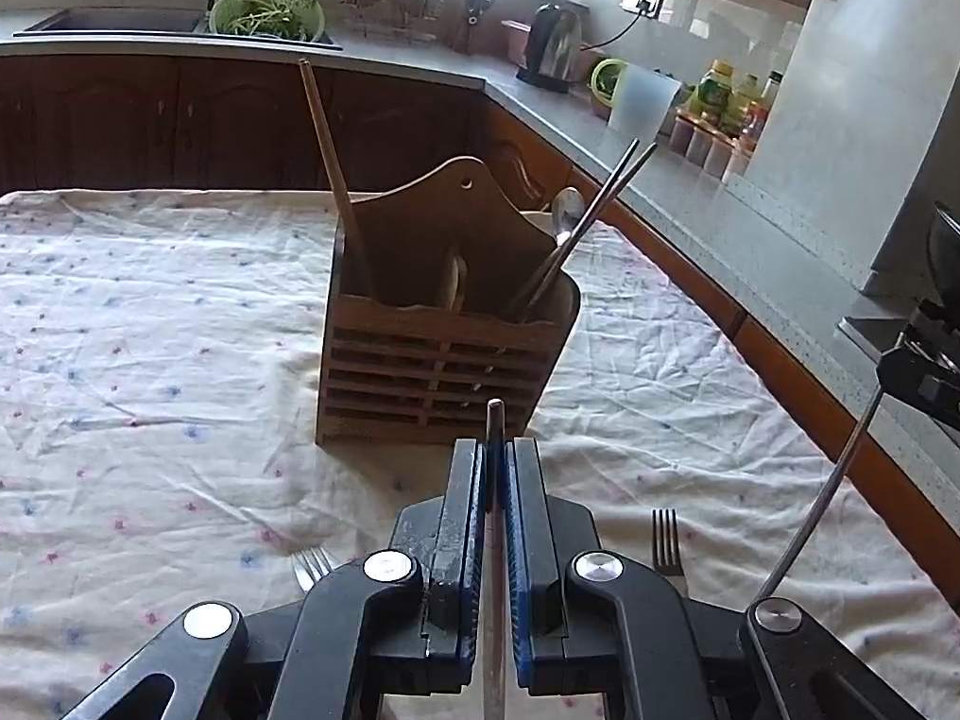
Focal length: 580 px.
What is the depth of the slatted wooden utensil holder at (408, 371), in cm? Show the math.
Actual size ≈ 18.7 cm
Opposite edges: (443, 442), (460, 158)
Size in the image = √((460 - 443)² + (442 - 158)²) = 285 px
Distance = focal length · actual size / size in the image = 580 · 18.7 / 285 = 38.1 cm
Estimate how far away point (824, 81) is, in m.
0.875
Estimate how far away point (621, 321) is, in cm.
62.2
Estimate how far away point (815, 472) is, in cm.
47.6
